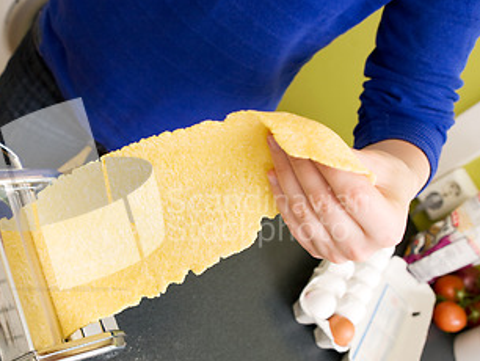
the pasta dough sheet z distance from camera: 0.578 m.
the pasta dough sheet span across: 0.117 m.
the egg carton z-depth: 0.858 m.
